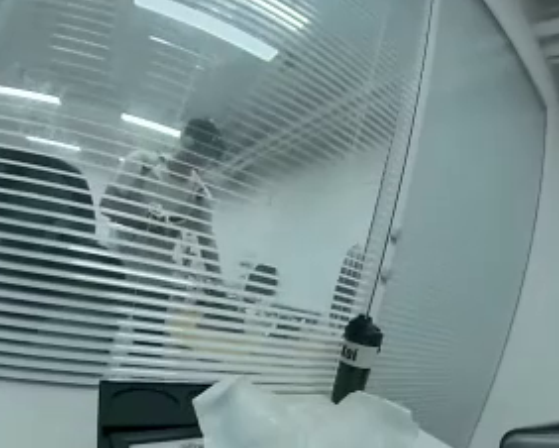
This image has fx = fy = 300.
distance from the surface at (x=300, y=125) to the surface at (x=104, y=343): 556 mm
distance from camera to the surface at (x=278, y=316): 599 mm
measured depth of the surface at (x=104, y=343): 435 mm
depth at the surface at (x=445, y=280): 869 mm
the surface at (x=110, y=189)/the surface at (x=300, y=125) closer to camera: The surface at (x=110, y=189)
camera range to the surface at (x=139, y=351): 462 mm
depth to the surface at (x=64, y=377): 394 mm
